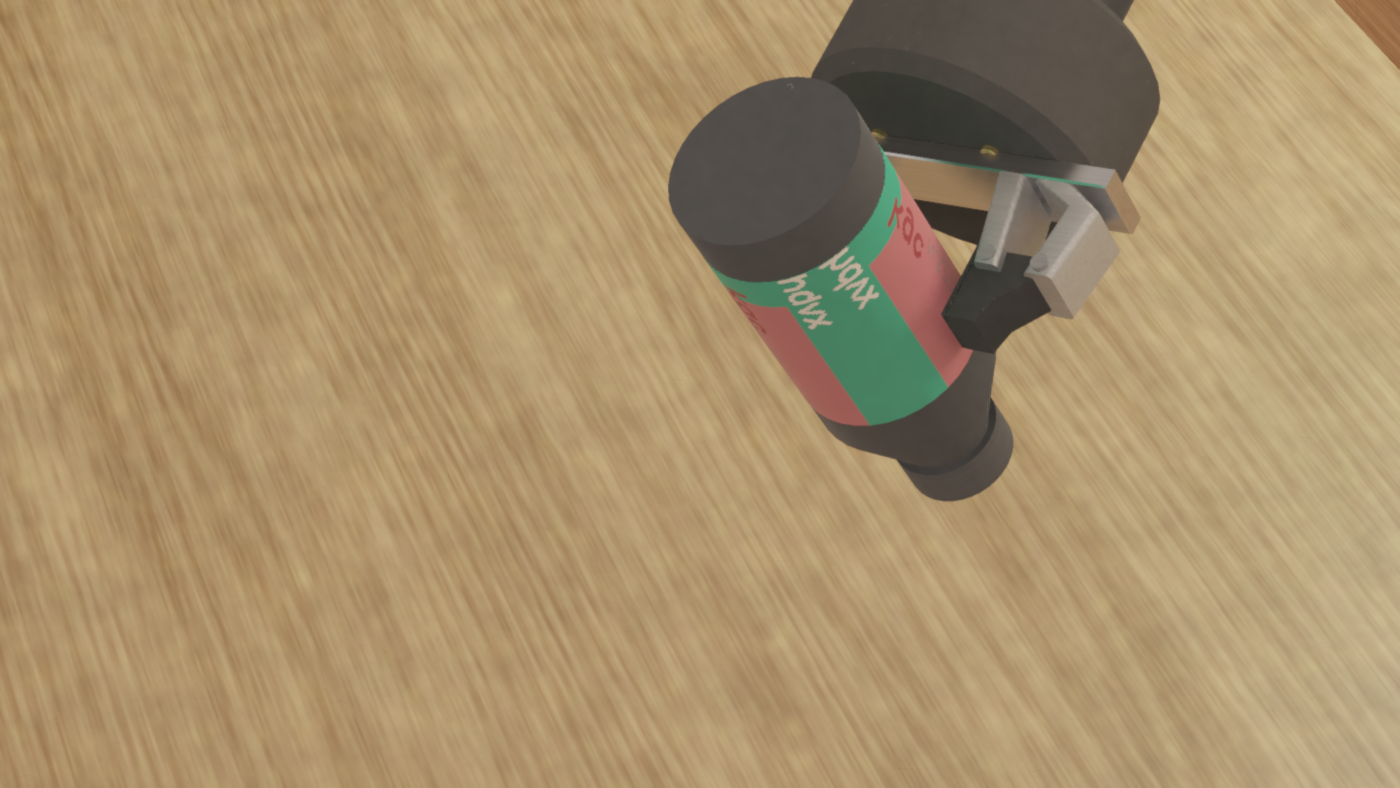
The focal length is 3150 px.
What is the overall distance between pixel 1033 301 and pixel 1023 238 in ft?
0.06

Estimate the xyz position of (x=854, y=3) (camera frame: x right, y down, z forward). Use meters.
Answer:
(0.040, -0.101, 0.810)

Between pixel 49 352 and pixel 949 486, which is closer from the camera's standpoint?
pixel 949 486

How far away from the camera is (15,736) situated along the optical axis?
2.04 metres

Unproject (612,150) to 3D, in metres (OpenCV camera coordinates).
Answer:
(-0.071, -0.197, 2.546)

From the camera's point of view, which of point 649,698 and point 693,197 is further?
point 649,698

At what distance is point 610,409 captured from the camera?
7.553 ft

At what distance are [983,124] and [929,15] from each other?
3.0cm

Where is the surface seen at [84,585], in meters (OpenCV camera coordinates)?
(-0.419, 0.130, 2.143)

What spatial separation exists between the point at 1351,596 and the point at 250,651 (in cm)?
75.6

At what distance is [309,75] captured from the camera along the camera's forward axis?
261.2 centimetres

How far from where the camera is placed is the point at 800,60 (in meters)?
2.65

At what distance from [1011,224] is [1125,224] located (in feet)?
0.10

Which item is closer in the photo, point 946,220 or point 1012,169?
point 1012,169

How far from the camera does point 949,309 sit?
2.532ft

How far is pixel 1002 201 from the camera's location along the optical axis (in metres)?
0.78

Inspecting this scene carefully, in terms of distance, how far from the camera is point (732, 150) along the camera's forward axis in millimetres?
752

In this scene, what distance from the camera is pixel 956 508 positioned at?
2.23 m

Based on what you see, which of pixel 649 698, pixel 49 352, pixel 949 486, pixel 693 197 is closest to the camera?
pixel 693 197

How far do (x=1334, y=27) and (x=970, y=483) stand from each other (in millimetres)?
1984

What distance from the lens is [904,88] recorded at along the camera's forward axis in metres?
0.79

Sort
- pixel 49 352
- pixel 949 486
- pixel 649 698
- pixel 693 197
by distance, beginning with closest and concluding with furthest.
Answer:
pixel 693 197 < pixel 949 486 < pixel 649 698 < pixel 49 352

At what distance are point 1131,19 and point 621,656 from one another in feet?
2.94
